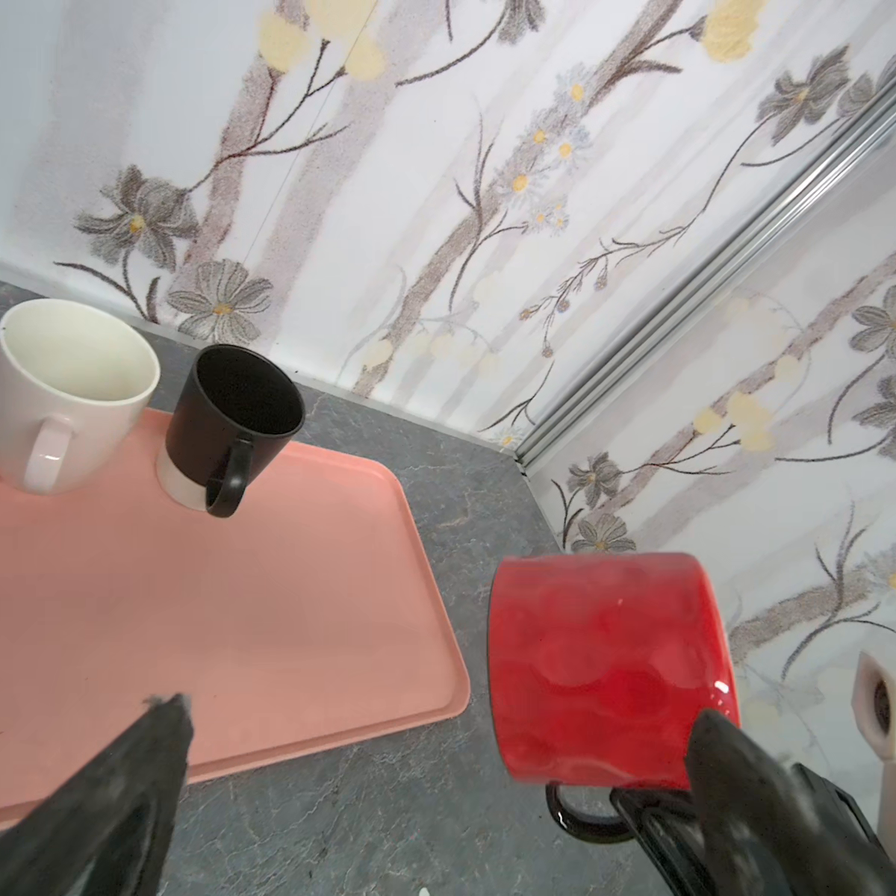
the red mug at <611, 664> observed depth	18 cm
the black mug at <257, 408>-the pink tray closer to camera	the pink tray
the black mug at <257, 408> grip opening	7 cm
